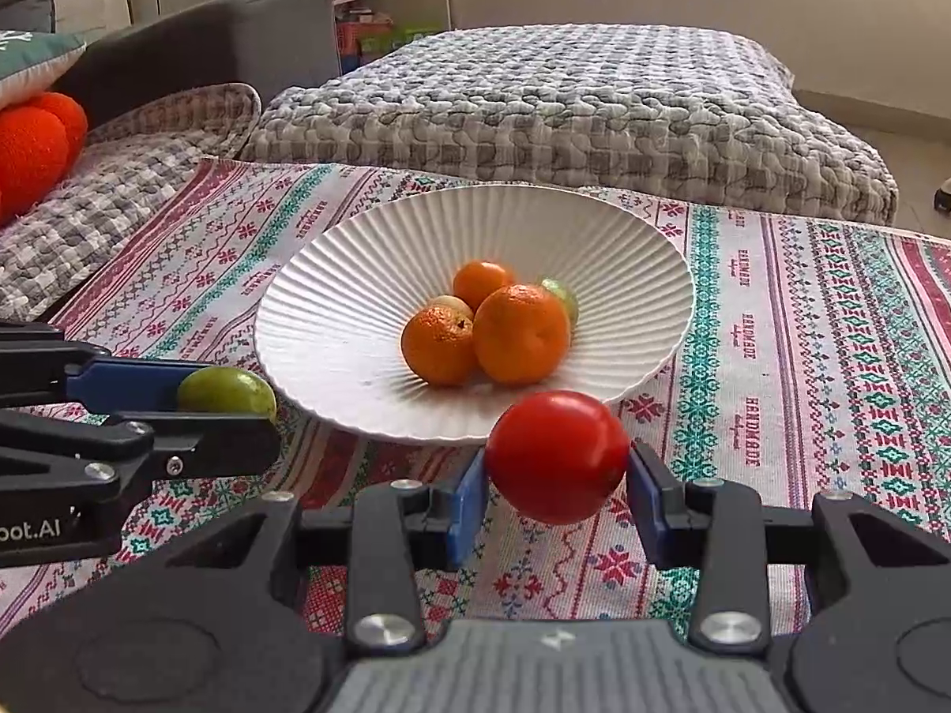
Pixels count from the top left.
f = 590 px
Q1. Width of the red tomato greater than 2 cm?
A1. yep

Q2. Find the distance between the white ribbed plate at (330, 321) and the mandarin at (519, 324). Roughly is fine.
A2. 11 cm

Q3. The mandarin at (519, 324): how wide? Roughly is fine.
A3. 4 cm

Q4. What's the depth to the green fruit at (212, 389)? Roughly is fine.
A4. 15 cm

